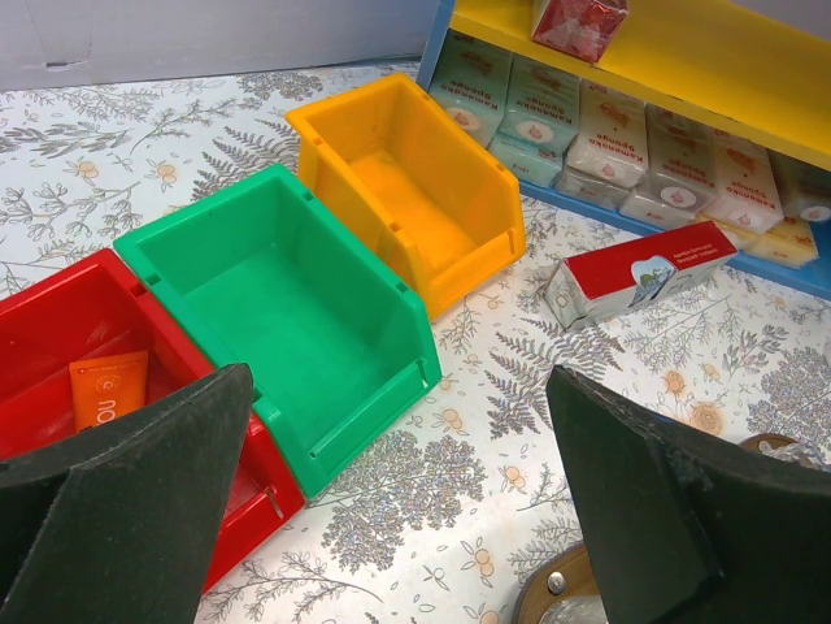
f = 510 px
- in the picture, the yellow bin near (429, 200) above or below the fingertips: Above
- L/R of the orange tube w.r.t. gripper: Left
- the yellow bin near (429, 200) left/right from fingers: 21 millimetres to the right
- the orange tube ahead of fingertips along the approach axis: 84 millimetres
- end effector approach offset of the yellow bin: 296 millimetres
